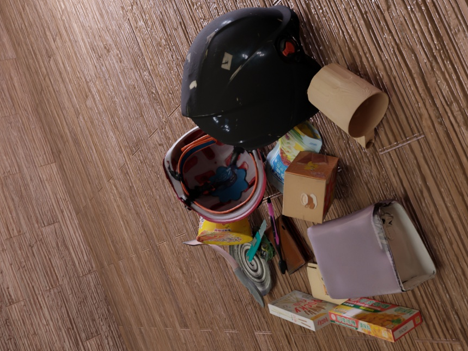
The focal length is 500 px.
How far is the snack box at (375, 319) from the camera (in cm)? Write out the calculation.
Endpoints: (334, 307), (416, 327)
Actual span ≈ 15.4 cm
Apparent span = √((416 - 334)² + (327 - 307)²) = 84 px
Depth = focal length · actual span / apparent span = 500 · 15.4 / 84 = 91.7 cm
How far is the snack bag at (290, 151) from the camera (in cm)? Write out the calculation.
Endpoints: (316, 128), (268, 180)
Actual span ≈ 14.4 cm
Apparent span = √((316 - 268)² + (180 - 128)²) = 71 px
Depth = focal length · actual span / apparent span = 500 · 14.4 / 71 = 101.4 cm
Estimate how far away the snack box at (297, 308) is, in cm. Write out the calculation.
Endpoints: (272, 302), (329, 323)
Actual span ≈ 13.4 cm
Apparent span = √((329 - 272)² + (323 - 302)²) = 61 px
Depth = focal length · actual span / apparent span = 500 · 13.4 / 61 = 109.8 cm
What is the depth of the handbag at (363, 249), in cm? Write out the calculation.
Endpoints: (320, 274), (421, 239)
Actual span ≈ 18.5 cm
Apparent span = √((421 - 320)² + (274 - 239)²) = 107 px
Depth = focal length · actual span / apparent span = 500 · 18.5 / 107 = 86.4 cm
